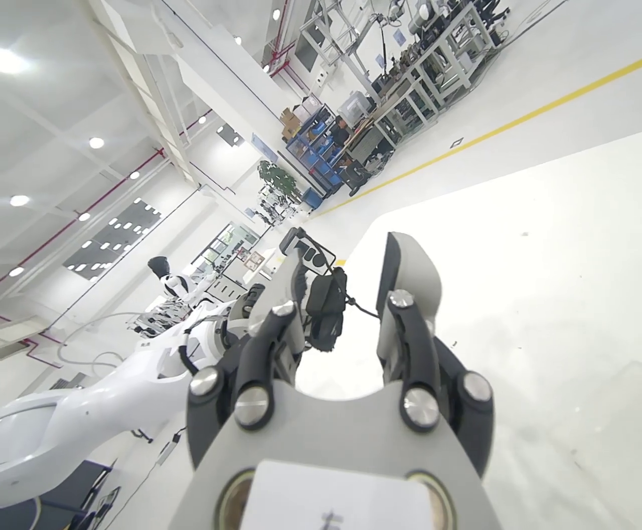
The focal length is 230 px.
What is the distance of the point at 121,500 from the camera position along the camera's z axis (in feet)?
8.392

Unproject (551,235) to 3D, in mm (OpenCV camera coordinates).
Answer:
(301, -18, 318)

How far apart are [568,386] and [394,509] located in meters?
0.280

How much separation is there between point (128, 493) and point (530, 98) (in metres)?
5.828

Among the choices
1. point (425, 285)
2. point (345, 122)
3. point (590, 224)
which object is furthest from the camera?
point (345, 122)

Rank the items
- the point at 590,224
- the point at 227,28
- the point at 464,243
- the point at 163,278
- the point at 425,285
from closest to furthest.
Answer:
the point at 425,285
the point at 590,224
the point at 464,243
the point at 163,278
the point at 227,28

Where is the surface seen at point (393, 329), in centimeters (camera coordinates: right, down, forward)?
(1.9, 2.9, 8.0)

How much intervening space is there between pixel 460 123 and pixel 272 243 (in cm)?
442.7

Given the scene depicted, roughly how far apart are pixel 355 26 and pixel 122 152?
5.994 m

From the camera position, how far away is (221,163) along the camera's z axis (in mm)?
6116

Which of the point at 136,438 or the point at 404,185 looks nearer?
the point at 404,185

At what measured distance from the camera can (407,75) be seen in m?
3.423

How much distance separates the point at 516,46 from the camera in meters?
2.902

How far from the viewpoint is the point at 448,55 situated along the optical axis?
3.064 metres

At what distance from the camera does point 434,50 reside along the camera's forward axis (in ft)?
10.597

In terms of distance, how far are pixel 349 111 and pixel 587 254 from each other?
4.366m

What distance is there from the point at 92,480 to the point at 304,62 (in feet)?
28.132

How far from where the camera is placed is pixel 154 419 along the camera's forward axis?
284 mm

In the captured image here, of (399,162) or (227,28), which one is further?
(227,28)

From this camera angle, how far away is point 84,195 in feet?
17.510

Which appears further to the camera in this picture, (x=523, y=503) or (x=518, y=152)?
(x=518, y=152)

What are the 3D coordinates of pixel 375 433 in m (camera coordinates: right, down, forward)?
(0.008, 0.043, 0.052)

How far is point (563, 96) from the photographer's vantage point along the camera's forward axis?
5.314 feet
